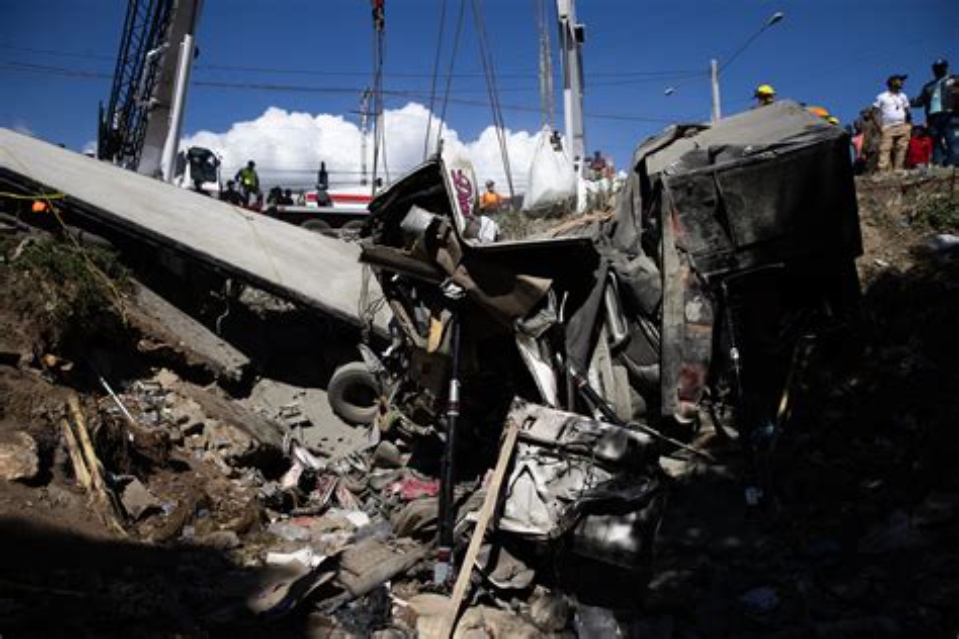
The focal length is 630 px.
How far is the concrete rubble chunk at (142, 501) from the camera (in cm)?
406.6
